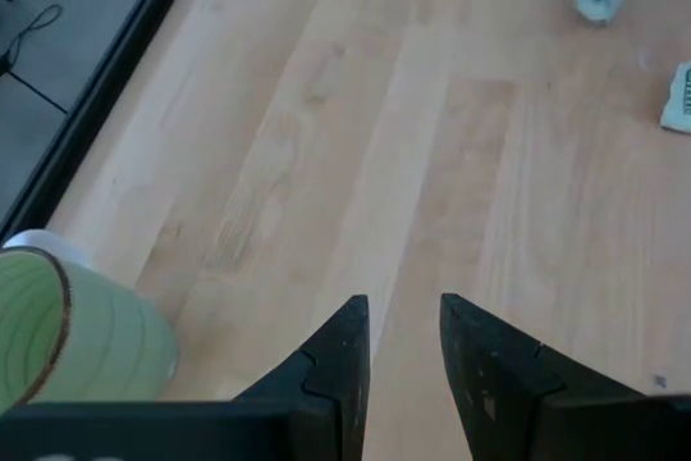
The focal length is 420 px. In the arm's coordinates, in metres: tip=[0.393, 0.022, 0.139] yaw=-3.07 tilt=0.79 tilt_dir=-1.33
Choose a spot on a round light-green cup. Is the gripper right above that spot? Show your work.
Round light-green cup: pixel (62, 339)
Where the gripper would land: (425, 369)
Error right in the image ≈ -0.152 m
Error up in the image ≈ 0.005 m
Image right, in the arm's axes = (cos(yaw), sin(yaw)) = (cos(-3.07), sin(-3.07)) = (-0.997, -0.072)
Image up, in the arm's axes = (-sin(yaw), cos(yaw)) = (0.072, -0.997)
Move = error right * image right + error up * image up = -0.152 * (-0.997, -0.072) + 0.005 * (0.072, -0.997) = (0.152, 0.006) m
Goal = tip + move = (0.393, 0.022) + (0.152, 0.006) = (0.545, 0.028) m
Length of the move = sqrt(0.152^2 + 0.006^2) = 0.152 m
Lined up (within 0.02 m)? 0.152 >= 0.02, so no
